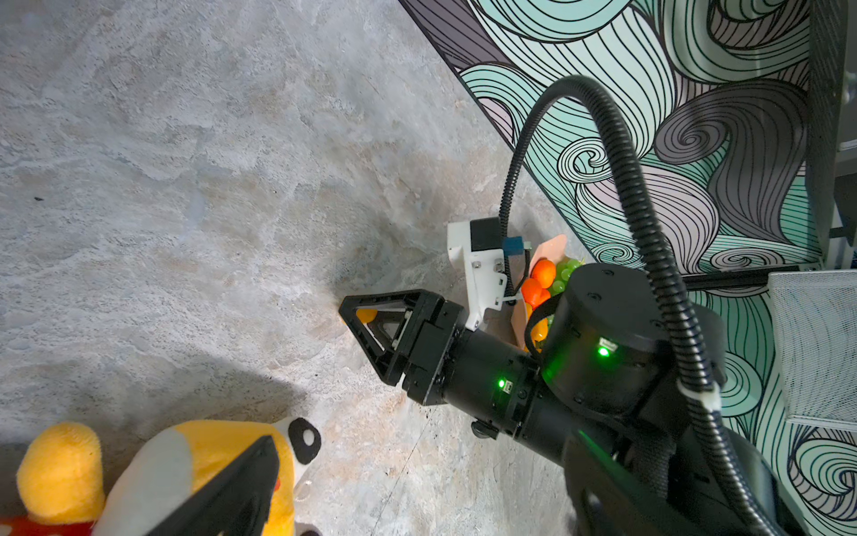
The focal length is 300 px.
Query: To get the tool pointing straight at the yellow plush toy at (189,453), which way do I go and by how much? Use a full sentence.
Result: Lining up the fingers on the yellow plush toy at (189,453) means moving them 12.0 cm to the left and 5.9 cm down.
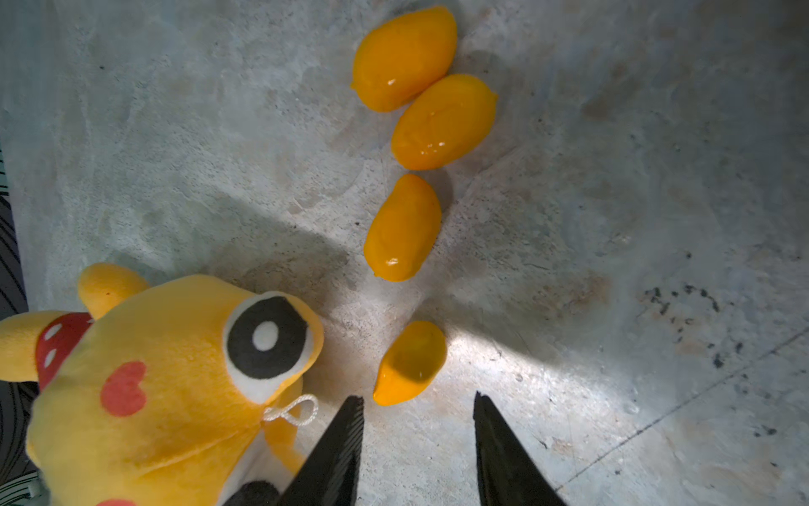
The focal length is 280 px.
Query: To get the tool pointing straight at the small oval yellow plastic kumquat at (414,359), which way do I go and by how much? Use a full sentence.
Result: Lining up the fingers on the small oval yellow plastic kumquat at (414,359) means moving them 0.1 cm to the right and 0.4 cm up.
